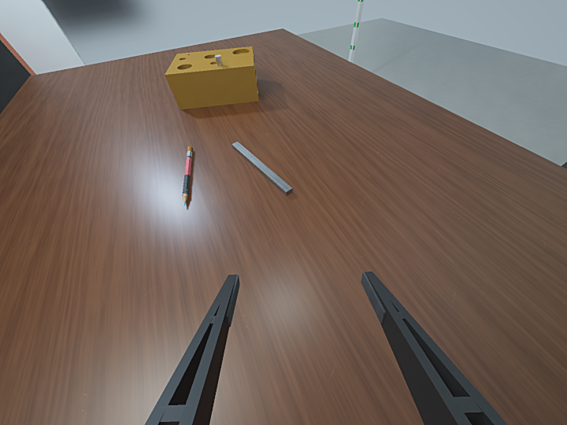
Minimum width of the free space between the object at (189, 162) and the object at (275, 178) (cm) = 7.5
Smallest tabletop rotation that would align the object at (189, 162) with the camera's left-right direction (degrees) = 78
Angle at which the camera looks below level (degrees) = 52
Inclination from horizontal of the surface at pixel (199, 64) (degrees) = 0
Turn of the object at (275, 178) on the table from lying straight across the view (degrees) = 52
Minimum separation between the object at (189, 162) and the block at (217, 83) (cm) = 17.4
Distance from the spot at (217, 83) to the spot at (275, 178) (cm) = 30.9
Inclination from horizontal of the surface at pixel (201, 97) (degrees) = 90
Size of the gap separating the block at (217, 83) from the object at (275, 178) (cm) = 17.7
